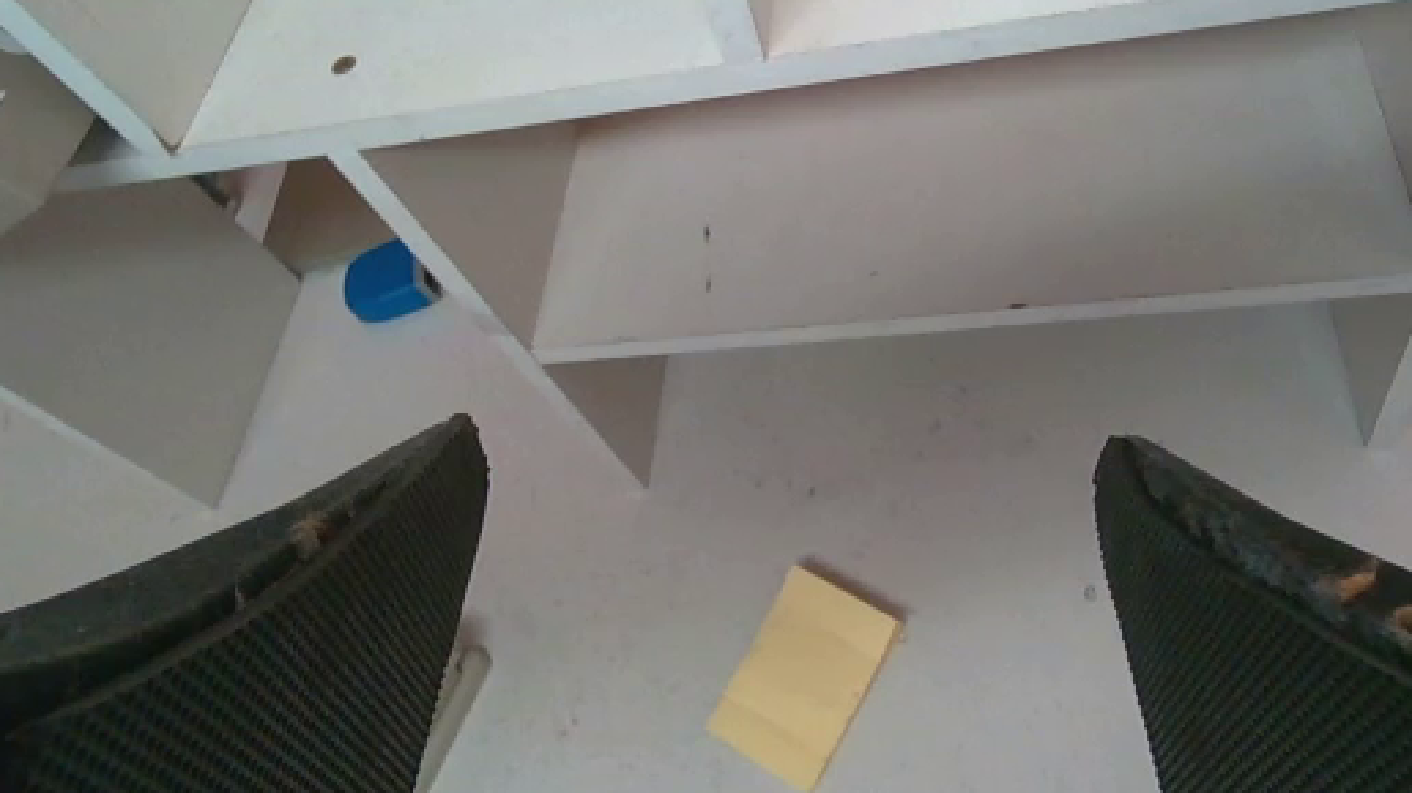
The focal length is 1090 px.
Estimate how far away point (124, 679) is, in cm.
7.0
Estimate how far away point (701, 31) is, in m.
0.288
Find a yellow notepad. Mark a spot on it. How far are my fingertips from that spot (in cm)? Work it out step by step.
Where the fingertips would meet: pixel (790, 452), depth ≈ 14.9 cm
Yellow notepad: pixel (789, 704), depth ≈ 43.1 cm
Ahead = object depth - fingertip depth = 43.1 - 14.9 = 28.2 cm
Right of the fingertips ≈ -0.3 cm
Down from the fingertips ≈ 13.3 cm
Straight-line distance = √(ahead² + right² + down²) = √(28.2² + (-0.3)² + 13.3²) = 31.2 cm
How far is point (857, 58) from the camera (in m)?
0.276
